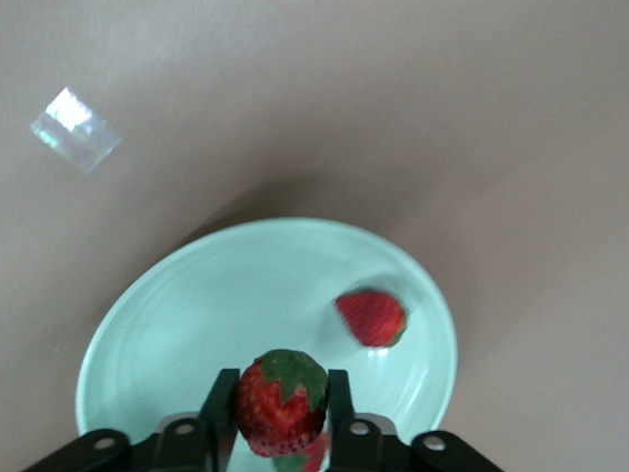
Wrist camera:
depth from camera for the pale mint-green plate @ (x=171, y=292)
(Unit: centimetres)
21.2
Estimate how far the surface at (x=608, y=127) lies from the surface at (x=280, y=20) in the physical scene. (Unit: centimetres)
19.5
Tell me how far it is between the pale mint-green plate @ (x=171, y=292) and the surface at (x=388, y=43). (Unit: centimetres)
16.0
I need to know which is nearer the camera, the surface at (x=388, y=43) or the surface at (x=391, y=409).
surface at (x=388, y=43)
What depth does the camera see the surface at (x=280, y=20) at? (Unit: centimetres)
19.1
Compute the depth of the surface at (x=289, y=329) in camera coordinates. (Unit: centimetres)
23.8
